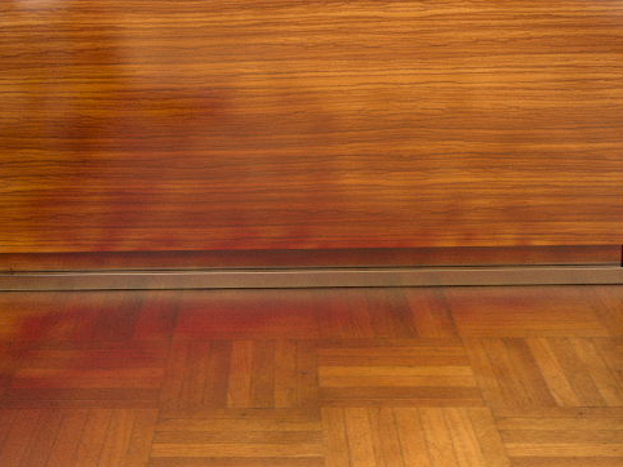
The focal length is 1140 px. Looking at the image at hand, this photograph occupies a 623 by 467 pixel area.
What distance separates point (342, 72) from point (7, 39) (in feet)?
2.16

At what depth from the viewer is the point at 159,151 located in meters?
2.25

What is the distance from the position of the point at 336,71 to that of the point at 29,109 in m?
0.61

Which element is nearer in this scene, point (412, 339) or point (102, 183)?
point (412, 339)

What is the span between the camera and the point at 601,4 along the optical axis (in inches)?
85.6

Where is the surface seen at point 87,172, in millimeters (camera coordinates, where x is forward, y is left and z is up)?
(2256, 447, 119)

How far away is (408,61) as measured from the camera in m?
2.20

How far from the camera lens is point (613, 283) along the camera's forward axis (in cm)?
237

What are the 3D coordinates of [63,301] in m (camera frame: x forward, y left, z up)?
(2.30, 0.50, -0.14)

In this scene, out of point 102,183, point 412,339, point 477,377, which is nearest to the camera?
point 477,377

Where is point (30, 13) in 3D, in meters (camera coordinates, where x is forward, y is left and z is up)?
(2.15, 0.55, 0.42)

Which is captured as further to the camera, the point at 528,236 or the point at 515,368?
the point at 528,236

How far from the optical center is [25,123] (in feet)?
7.28

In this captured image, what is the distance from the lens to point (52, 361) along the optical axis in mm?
2035

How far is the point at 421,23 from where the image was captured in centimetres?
218

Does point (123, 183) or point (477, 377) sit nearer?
point (477, 377)

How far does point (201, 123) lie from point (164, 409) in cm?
61

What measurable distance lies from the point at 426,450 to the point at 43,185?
951 mm

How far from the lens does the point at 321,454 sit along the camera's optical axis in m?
1.75

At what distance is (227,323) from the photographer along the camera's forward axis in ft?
7.19

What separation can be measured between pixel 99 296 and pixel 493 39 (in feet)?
3.05

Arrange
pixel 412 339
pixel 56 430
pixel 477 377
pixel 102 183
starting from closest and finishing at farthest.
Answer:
pixel 56 430 < pixel 477 377 < pixel 412 339 < pixel 102 183

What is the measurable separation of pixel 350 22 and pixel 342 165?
29cm
